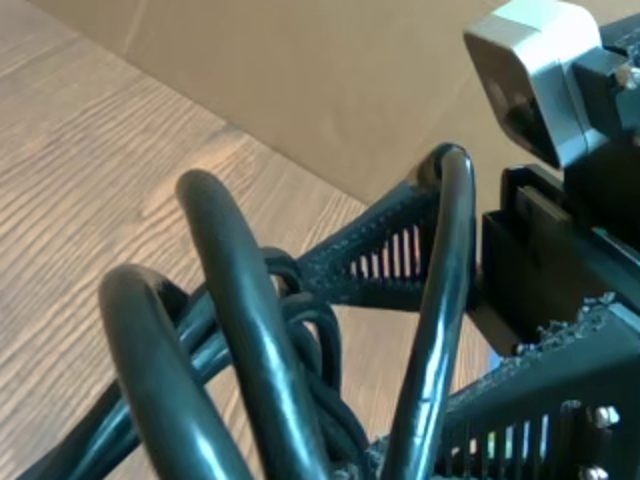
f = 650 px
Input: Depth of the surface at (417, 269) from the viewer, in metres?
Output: 0.247
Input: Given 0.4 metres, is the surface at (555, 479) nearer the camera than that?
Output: Yes.
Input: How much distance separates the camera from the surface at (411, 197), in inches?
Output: 9.7
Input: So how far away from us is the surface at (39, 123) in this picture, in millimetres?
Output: 705
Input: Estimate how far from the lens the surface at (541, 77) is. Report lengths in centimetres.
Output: 17.0
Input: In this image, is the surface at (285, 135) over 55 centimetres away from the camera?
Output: Yes.
